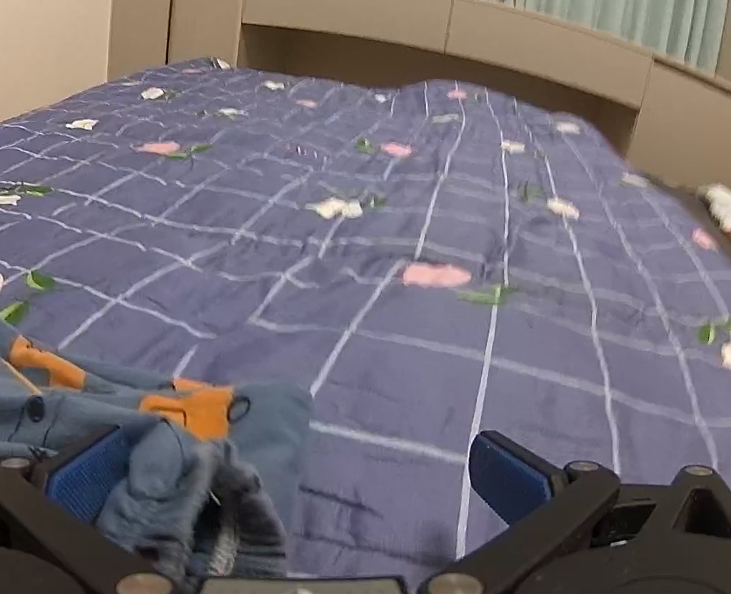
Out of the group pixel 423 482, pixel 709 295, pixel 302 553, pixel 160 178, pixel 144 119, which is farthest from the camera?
pixel 144 119

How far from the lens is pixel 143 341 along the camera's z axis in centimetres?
24.6

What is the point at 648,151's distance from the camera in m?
1.570

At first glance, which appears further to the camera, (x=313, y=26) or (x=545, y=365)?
(x=313, y=26)

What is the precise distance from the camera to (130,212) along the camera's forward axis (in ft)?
1.238

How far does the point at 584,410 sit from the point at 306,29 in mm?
1713

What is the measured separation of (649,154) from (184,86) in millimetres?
1478

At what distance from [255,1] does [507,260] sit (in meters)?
1.640

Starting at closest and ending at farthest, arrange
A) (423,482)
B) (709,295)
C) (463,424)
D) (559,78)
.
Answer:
(423,482)
(463,424)
(709,295)
(559,78)

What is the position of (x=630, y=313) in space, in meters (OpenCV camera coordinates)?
(0.192, 0.011, 0.349)

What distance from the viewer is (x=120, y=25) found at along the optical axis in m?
1.676

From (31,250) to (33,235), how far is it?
27mm

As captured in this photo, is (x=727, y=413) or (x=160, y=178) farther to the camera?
(x=160, y=178)

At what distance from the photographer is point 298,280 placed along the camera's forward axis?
321mm

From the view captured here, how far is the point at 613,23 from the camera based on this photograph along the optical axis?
1.776 m

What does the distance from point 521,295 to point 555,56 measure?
1500mm

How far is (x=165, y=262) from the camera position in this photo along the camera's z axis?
12.52 inches

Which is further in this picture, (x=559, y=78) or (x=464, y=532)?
(x=559, y=78)

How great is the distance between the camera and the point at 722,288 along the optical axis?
400 millimetres

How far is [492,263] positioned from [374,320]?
133 millimetres

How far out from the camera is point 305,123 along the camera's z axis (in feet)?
2.408

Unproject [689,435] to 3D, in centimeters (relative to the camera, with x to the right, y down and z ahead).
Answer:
(17.6, 7.2, 23.8)

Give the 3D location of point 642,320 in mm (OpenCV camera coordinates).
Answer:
(200, 16, 345)
